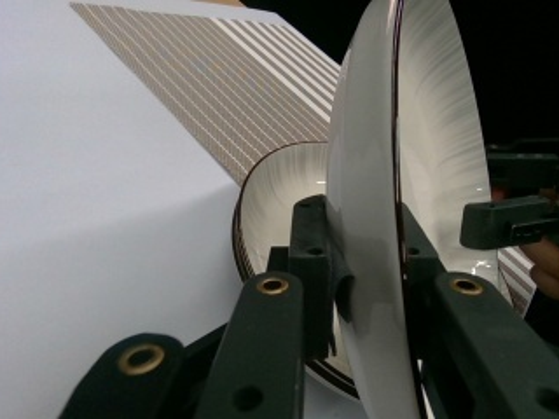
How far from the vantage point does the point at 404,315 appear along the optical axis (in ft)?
0.236

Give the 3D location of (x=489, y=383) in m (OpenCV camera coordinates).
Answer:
(0.028, 0.023, 0.048)

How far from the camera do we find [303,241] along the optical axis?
0.291 feet

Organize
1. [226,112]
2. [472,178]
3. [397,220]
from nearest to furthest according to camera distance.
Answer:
[397,220], [472,178], [226,112]

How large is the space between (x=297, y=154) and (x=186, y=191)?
0.076 meters

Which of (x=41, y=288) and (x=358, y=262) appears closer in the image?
(x=358, y=262)

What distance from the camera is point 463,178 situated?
7.96 inches

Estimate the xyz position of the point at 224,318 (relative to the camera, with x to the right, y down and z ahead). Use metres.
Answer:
(-0.028, 0.056, 0.196)

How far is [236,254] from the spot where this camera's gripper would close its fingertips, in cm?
8.3

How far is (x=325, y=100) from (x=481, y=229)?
28.4 cm

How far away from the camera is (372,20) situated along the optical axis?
80 millimetres

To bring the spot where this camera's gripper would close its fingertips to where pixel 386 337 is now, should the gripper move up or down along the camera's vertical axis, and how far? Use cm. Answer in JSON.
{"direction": "down", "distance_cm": 1.8}

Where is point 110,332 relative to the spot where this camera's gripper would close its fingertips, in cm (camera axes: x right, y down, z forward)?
(-9.2, 4.6, 5.9)

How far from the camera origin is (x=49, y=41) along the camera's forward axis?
0.304 m

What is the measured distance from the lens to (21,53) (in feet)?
0.925

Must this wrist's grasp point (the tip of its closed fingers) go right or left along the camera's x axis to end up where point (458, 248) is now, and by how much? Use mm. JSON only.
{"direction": "right", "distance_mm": 79}

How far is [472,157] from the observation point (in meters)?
0.199

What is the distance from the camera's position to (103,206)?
0.216m

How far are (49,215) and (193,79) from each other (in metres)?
0.191

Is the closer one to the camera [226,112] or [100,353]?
[100,353]

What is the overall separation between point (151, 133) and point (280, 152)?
0.323 feet

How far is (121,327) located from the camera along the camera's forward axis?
0.175m

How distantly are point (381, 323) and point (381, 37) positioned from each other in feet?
0.191

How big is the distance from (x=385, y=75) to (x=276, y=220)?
16.4 cm

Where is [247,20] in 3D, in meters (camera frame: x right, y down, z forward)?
(-0.041, -0.248, 0.499)

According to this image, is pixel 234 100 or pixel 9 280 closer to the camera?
pixel 9 280

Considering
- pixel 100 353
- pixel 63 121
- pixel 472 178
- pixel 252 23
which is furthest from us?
pixel 252 23
